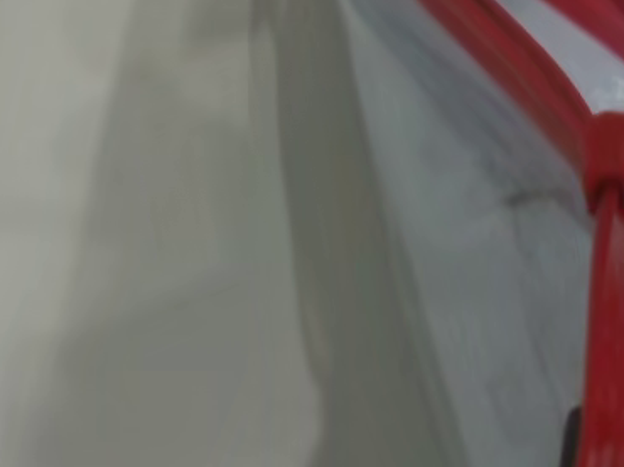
From this vantage point, how far off is point (306, 381)? (in metres) Digits only.
Answer:
0.231
Would you say point (319, 240) lies more than 0.5 metres from where the camera is?
Answer:
No.
Point (69, 10) is how far from point (2, 429)? (in metres) Digits only.
Answer:
0.102
Length of the straight line joining point (53, 324) and point (81, 265)? (in metres) Digits only.
Answer:
0.015
In this picture, how far from the camera is point (2, 429)? (in metres) Digits only.
Answer:
0.216
Work out how far point (53, 324) is from the camera's viewpoint. (in metres) Digits only.
Answer:
0.224
